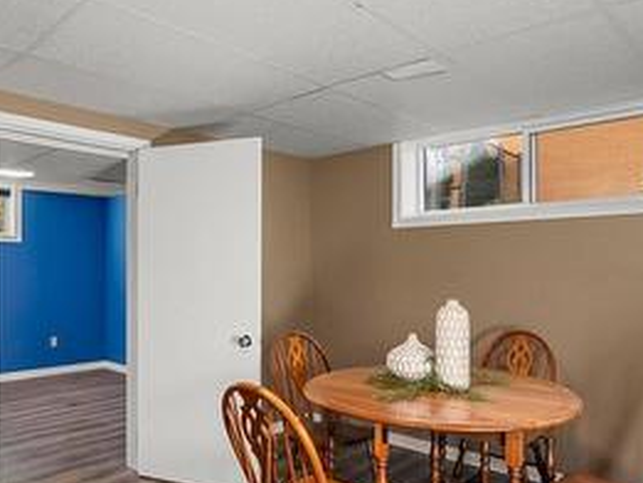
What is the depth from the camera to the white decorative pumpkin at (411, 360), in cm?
249.0
